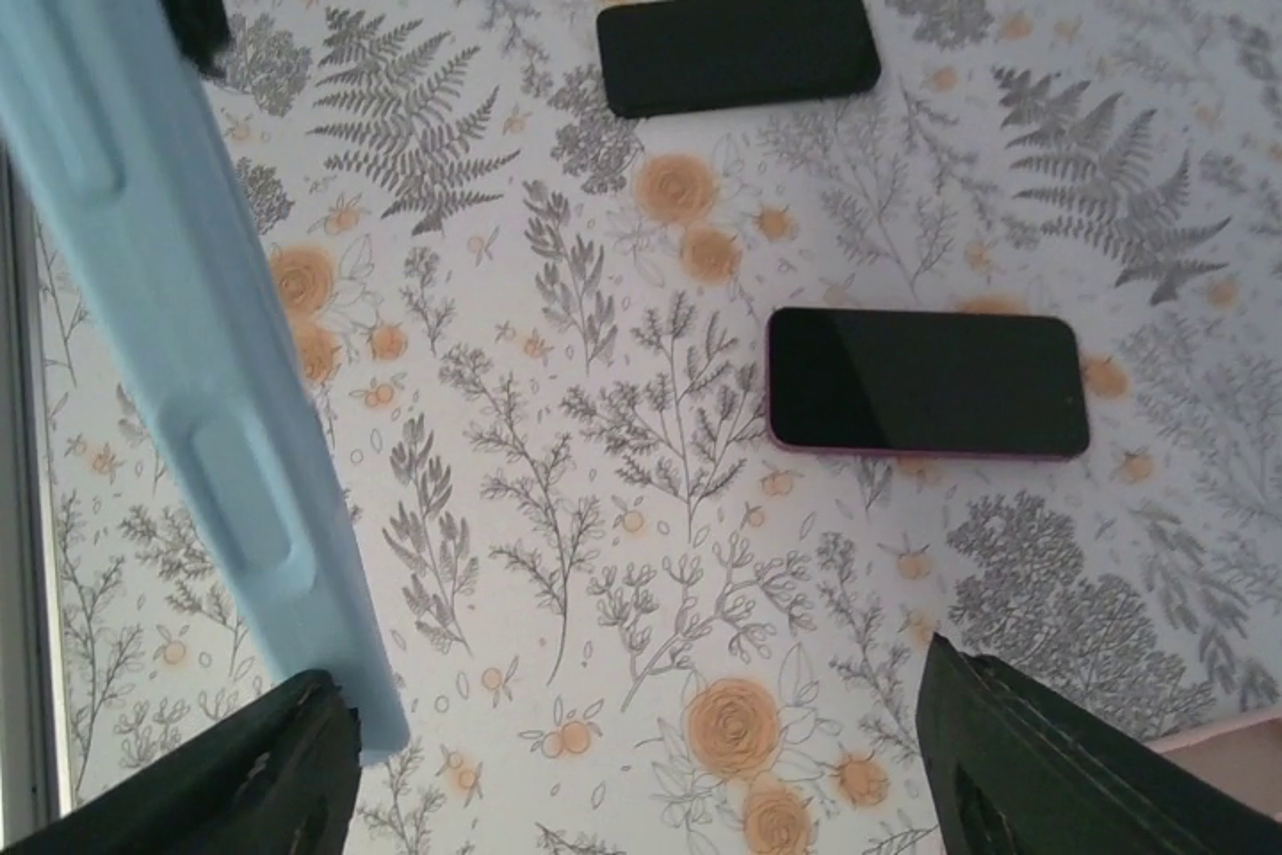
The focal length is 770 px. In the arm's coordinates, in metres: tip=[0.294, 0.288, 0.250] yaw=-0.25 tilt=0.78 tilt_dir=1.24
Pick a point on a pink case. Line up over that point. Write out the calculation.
Pink case: at (1259, 770)
Going straight down, the gripper lands at: (618, 702)
Offset right in the image ≈ 0.264 m
Offset up in the image ≈ -0.028 m
Image right, in the arm's axes = (cos(yaw), sin(yaw)) = (cos(-0.25), sin(-0.25)) = (0.969, -0.247)
Image up, in the arm's axes = (-sin(yaw), cos(yaw)) = (0.247, 0.969)
Move = offset right × image right + offset up × image up = 0.264 × (0.969, -0.247) + (-0.028) × (0.247, 0.969) = (0.249, -0.092) m
Target = tip + move = (0.294, 0.288) + (0.249, -0.092) = (0.543, 0.196) m
Distance to move = √(0.249² + (-0.092)²) = 0.265 m
Lined up before moving (within 0.02 m)? 0.265 ≥ 0.02, so no
